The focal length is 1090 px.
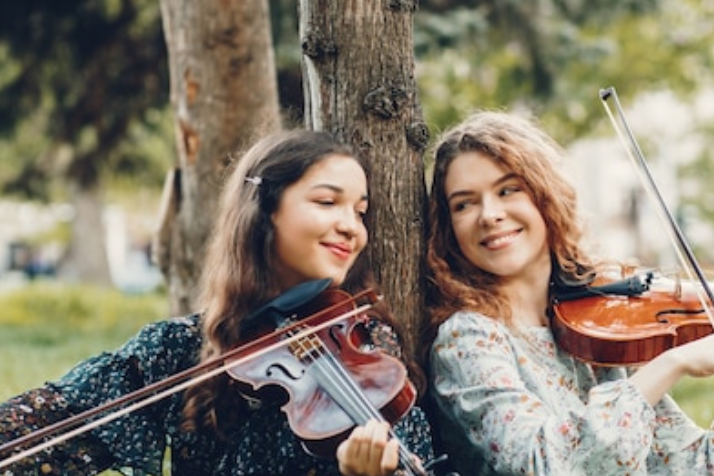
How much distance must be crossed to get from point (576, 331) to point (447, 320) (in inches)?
12.1

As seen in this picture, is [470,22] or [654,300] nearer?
[654,300]

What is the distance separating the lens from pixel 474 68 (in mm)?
11228

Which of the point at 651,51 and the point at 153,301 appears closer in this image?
the point at 153,301

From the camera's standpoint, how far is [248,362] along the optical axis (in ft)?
7.22

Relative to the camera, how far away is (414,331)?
107 inches

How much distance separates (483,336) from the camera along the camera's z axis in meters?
2.50

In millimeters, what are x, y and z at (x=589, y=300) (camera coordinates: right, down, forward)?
(579, 154, 2683)

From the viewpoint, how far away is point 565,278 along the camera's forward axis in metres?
2.74

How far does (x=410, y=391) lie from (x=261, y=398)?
12.8 inches

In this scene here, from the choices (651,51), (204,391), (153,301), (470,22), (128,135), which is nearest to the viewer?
(204,391)

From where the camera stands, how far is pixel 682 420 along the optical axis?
266 cm

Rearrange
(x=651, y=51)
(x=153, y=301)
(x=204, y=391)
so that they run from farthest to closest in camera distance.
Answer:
(x=651, y=51) > (x=153, y=301) > (x=204, y=391)

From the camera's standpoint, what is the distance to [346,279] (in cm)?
266

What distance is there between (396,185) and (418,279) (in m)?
0.25

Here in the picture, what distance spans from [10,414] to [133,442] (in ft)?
0.92

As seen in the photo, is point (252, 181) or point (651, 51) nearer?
point (252, 181)

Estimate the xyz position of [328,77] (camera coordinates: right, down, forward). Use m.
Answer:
(-0.07, -0.41, 2.80)

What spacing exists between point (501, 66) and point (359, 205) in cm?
1059

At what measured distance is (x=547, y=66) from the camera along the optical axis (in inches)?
367

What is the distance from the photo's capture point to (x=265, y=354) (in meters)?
2.21

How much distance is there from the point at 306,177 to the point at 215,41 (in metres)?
1.95

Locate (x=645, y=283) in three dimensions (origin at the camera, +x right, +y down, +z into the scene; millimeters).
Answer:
(733, 115, 2730)
